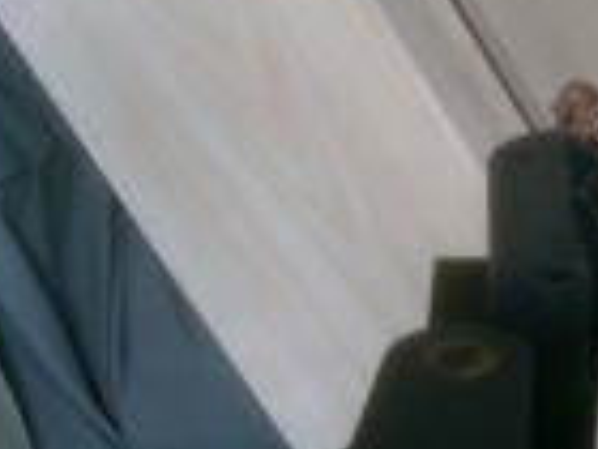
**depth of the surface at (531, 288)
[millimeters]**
It's about 78 mm away.

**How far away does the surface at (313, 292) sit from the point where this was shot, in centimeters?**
33.1 cm or so.

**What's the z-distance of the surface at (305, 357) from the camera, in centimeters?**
The camera is 33.7 cm from the surface at (305, 357).

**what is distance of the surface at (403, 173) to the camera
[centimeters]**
About 31.4 cm from the camera.

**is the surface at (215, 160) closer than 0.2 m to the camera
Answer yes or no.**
no

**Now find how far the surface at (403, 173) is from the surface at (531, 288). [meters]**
Estimated: 0.238 m.

